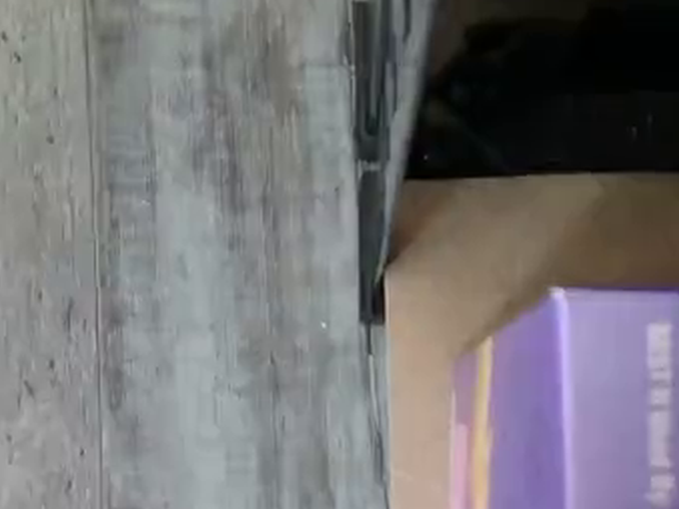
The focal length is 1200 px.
Find the distance between the surface at (229,475) and the camera. A rough figure will do.
388 millimeters
How far from the surface at (141,225) is the surface at (115,413)? A rough figure will do.
62 millimeters
What's the camera's distance to the surface at (115,413)? A rough figure will do.
391 millimeters
What's the camera depth reading for the surface at (279,43)? A rough figure will do.
411 millimeters
Distance of the surface at (143,325) from the lens? A rough figure will do.
395 millimeters
